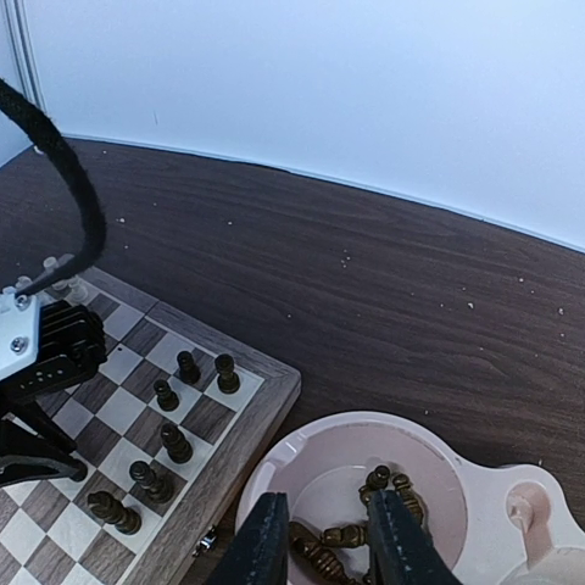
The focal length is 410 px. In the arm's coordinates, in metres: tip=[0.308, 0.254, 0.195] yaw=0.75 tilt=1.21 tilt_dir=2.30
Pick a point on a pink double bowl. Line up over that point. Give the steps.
Pink double bowl: at (502, 527)
Going straight down, the gripper lands at: (318, 576)
Gap right in the image ≈ 0.110 m
Gap up in the image ≈ 0.019 m
Image right, in the arm's axes = (cos(yaw), sin(yaw)) = (cos(0.75), sin(0.75)) = (0.732, 0.682)
Image up, in the arm's axes = (-sin(yaw), cos(yaw)) = (-0.682, 0.732)
Move = gap right × image right + gap up × image up = 0.110 × (0.732, 0.682) + 0.019 × (-0.682, 0.732) = (0.068, 0.089) m
New position = tip + move = (0.308, 0.254) + (0.068, 0.089) = (0.376, 0.343) m
Distance to move = √(0.068² + 0.089²) = 0.112 m
Already lined up (within 0.02 m)? 0.112 ≥ 0.02, so no
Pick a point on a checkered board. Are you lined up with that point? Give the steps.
Checkered board: at (31, 533)
Going straight down, the gripper lands at: (318, 576)
Gap right in the image ≈ -0.192 m
Gap up in the image ≈ -0.001 m
Image right, in the arm's axes = (cos(yaw), sin(yaw)) = (cos(0.75), sin(0.75)) = (0.732, 0.682)
Image up, in the arm's axes = (-sin(yaw), cos(yaw)) = (-0.682, 0.732)
Move = gap right × image right + gap up × image up = -0.192 × (0.732, 0.682) + (-0.001) × (-0.682, 0.732) = (-0.140, -0.132) m
New position = tip + move = (0.308, 0.254) + (-0.140, -0.132) = (0.168, 0.122) m
Distance to move = √((-0.140)² + (-0.132)²) = 0.192 m
Lined up (within 0.02 m)? 0.192 ≥ 0.02, so no
